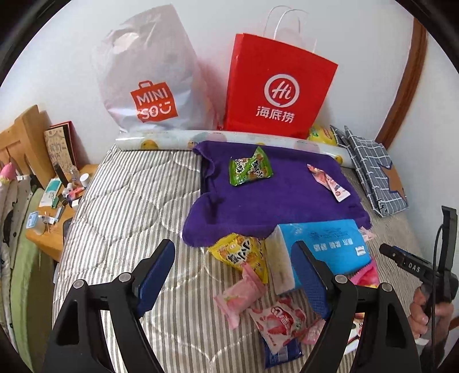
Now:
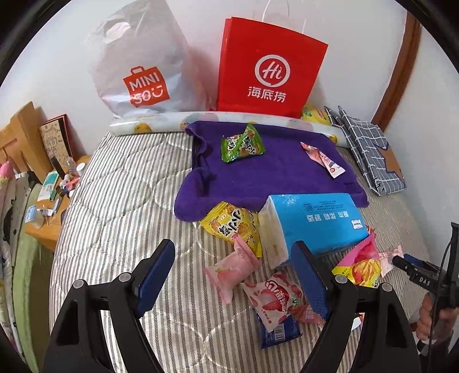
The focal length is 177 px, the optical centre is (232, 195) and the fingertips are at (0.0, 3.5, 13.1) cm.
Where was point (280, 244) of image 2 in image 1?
[286, 272]
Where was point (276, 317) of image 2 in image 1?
[281, 341]
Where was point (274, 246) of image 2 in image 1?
[280, 274]
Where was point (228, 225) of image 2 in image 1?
[238, 254]
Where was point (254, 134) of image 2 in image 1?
[262, 157]
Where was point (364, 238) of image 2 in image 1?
[366, 263]
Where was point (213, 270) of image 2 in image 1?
[222, 298]
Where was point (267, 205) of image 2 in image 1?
[275, 233]
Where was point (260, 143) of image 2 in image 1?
[268, 166]
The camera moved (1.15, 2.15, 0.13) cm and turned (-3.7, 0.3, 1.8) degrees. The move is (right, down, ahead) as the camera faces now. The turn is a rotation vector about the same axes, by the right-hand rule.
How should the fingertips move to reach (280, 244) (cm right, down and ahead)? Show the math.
In image 1: (286, 272)
Lens distortion: too large to triangulate
Depth by eye ≈ 19.5 cm
Right of the camera ≈ 5.6 cm
Down from the camera ≈ 5.7 cm
From the fingertips = (right, down, depth) - fingertips = (5.6, 5.7, 19.5) - (0.0, 3.5, 13.1) = (5.6, 2.2, 6.4) cm
Between the fingers? no
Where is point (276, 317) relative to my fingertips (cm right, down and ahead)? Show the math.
In image 1: (281, 341)
Lens distortion: too large to triangulate
Depth by eye ≈ 15.4 cm
Right of the camera ≈ 4.9 cm
Down from the camera ≈ 13.3 cm
From the fingertips = (right, down, depth) - fingertips = (4.9, 13.3, 15.4) - (0.0, 3.5, 13.1) = (4.9, 9.8, 2.3) cm
Between the fingers? no
